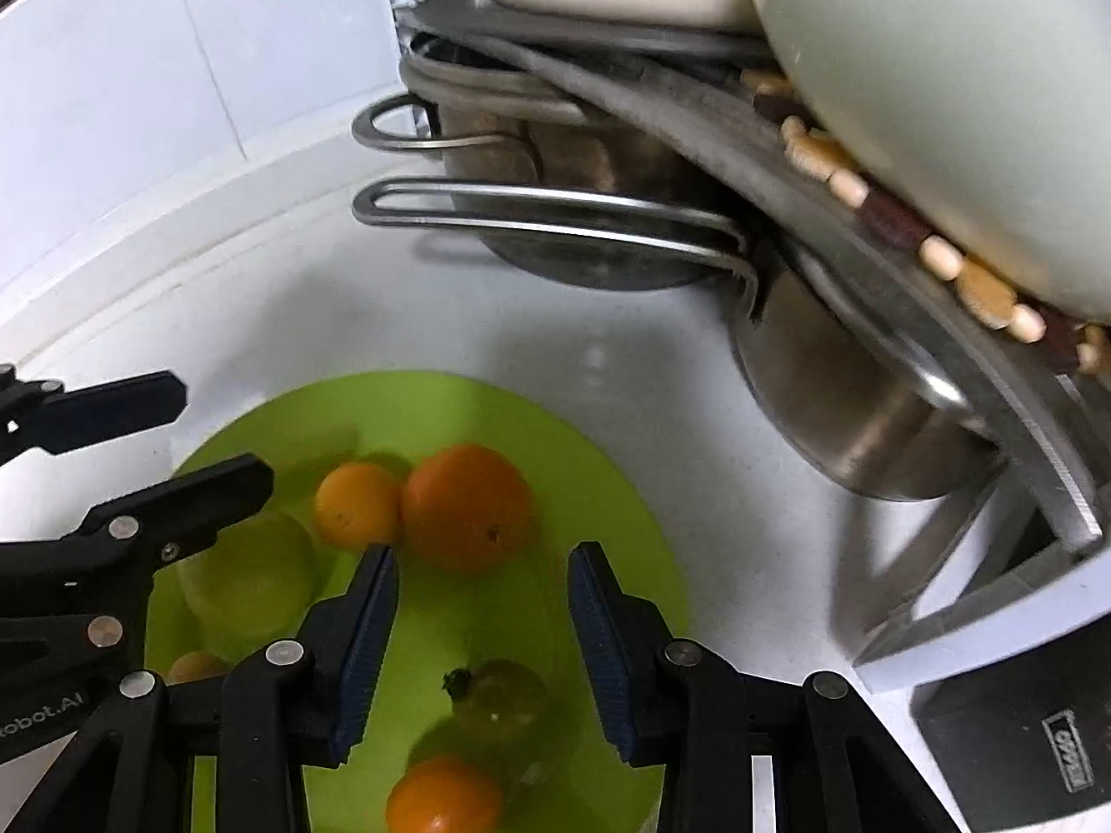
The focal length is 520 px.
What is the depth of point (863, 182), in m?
0.083
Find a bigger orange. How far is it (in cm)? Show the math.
Location: (467, 507)
Opposite edges: (410, 546), (520, 474)
Span in pixels = √((520 − 410)² + (546 − 474)²) = 131 px
Physical span ≈ 4.2 cm
Depth = focal length × physical span ÷ span in pixels = 520 × 4.2 ÷ 131 = 16.7 cm
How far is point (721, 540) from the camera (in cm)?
17.7
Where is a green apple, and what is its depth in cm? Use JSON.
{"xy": [250, 586], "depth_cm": 14.3}
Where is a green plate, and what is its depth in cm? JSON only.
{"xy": [579, 808], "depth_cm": 11.9}
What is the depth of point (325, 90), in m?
0.292
